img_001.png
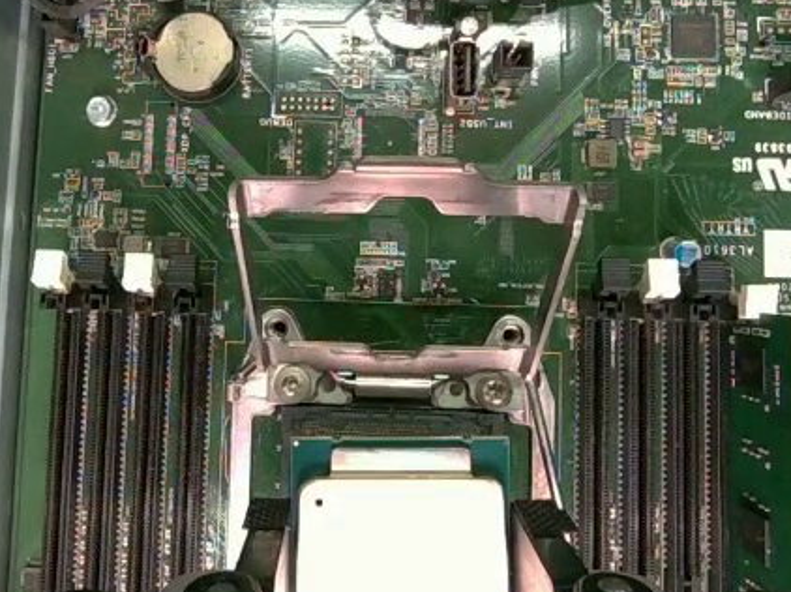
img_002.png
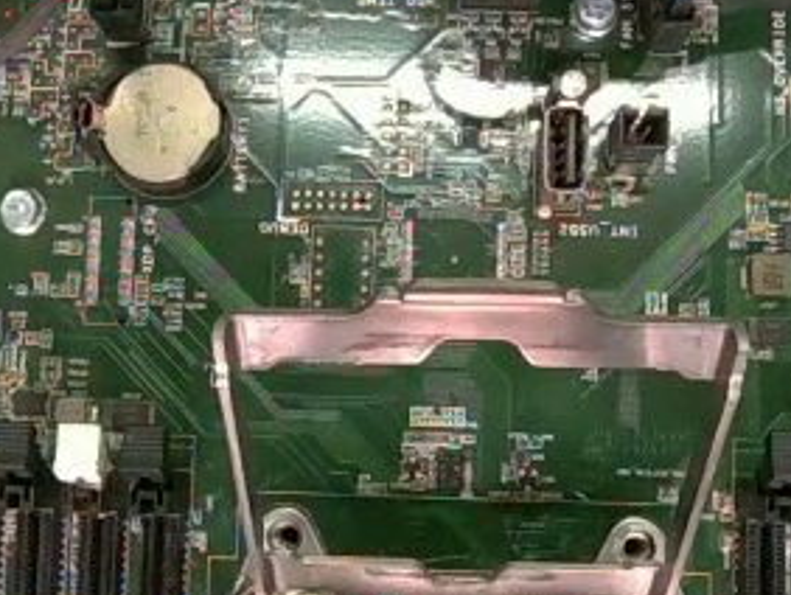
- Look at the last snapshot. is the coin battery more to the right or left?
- Left.
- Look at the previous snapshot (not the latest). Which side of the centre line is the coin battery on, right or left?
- Left.
